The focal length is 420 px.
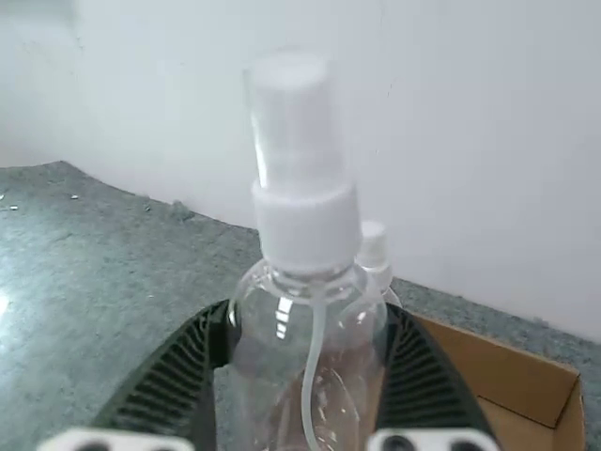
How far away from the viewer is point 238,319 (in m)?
0.117

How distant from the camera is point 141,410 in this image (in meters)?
0.081

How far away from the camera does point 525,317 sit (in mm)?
395

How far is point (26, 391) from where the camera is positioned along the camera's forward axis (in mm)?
307

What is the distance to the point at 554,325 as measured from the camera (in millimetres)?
384

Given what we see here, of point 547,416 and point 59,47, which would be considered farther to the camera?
point 59,47

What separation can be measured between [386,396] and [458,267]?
33.7cm

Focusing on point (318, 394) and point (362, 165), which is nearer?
point (318, 394)

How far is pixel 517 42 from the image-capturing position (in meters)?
0.305

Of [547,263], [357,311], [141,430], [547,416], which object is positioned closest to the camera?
[141,430]

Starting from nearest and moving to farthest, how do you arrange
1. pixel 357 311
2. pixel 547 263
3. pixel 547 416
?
pixel 357 311
pixel 547 416
pixel 547 263

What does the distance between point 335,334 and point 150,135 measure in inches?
18.97

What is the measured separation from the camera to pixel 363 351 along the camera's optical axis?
113 millimetres

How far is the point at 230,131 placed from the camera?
46.3cm

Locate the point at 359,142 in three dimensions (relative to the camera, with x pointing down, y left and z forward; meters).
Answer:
(-0.079, -0.046, 0.398)

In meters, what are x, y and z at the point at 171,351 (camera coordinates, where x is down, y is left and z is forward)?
(0.029, 0.032, 0.099)

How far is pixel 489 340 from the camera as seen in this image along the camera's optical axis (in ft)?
0.961

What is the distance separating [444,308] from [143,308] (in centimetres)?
27.9

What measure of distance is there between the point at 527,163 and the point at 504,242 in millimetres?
74

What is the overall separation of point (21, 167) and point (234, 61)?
415 millimetres

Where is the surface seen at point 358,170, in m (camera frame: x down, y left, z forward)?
(-0.054, -0.047, 0.410)

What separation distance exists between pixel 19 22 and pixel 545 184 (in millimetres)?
641

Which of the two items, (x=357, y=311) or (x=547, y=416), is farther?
(x=547, y=416)
